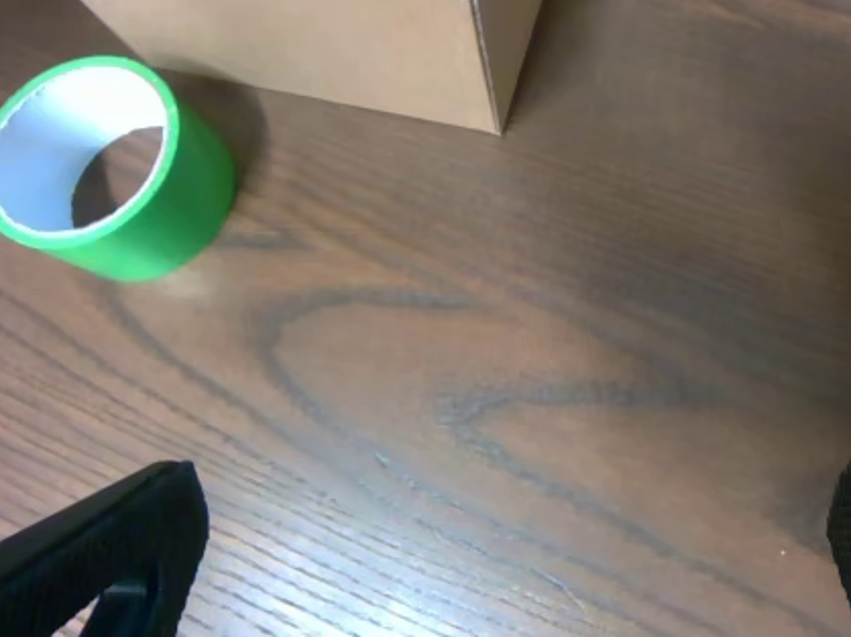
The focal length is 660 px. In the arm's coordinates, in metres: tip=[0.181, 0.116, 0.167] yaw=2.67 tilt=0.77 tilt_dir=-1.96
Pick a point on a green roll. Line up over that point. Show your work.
Green roll: at (100, 98)
Where the gripper would land: (548, 502)
Offset right in the image ≈ -0.204 m
Offset up in the image ≈ 0.173 m
Image right, in the arm's axes = (cos(yaw), sin(yaw)) = (cos(2.67), sin(2.67)) = (-0.891, 0.454)
Image up, in the arm's axes = (-sin(yaw), cos(yaw)) = (-0.454, -0.891)
Move = offset right × image right + offset up × image up = -0.204 × (-0.891, 0.454) + 0.173 × (-0.454, -0.891) = (0.103, -0.247) m
Target = tip + move = (0.181, 0.116) + (0.103, -0.247) = (0.284, -0.131) m
Length of the move = √(0.103² + (-0.247)²) = 0.268 m
Lined up before the move (within 0.02 m)? 0.268 ≥ 0.02, so no
